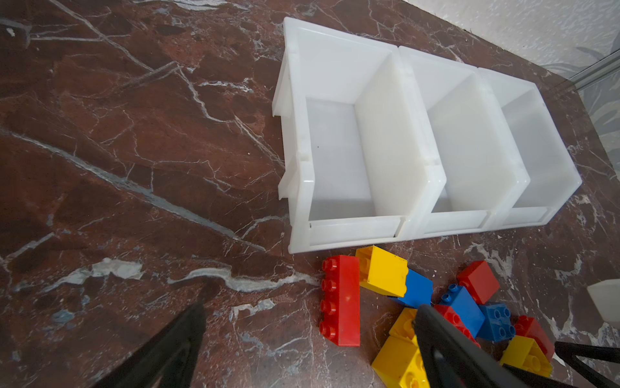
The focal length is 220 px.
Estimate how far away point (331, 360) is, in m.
0.192
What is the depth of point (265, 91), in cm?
25.3
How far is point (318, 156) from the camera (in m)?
0.246
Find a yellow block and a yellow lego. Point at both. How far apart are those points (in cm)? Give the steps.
Yellow block: at (401, 330), depth ≈ 20.6 cm
Yellow lego: at (384, 270), depth ≈ 19.9 cm
Difference in the image plane ≈ 5.9 cm
Depth difference = 20.6 - 19.9 = 0.7 cm
Straight-line distance = √(difference in the image plane² + depth difference²) = √(5.9² + 0.7²) = 5.9 cm
